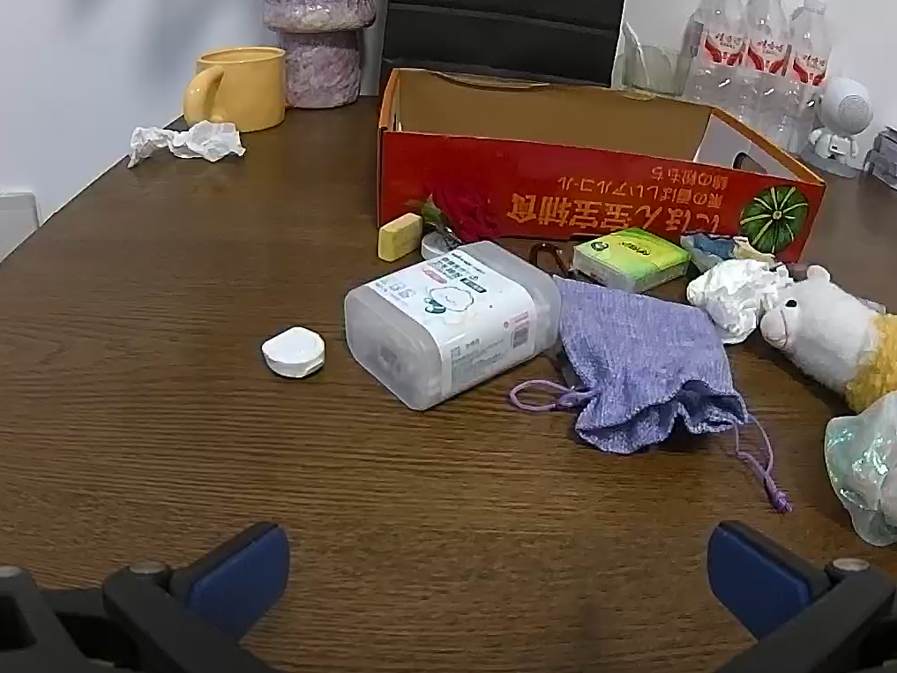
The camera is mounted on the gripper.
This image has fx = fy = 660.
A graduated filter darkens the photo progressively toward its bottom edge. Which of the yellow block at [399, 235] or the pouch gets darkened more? the pouch
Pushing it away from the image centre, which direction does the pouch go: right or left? right
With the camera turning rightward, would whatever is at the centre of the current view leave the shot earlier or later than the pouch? earlier
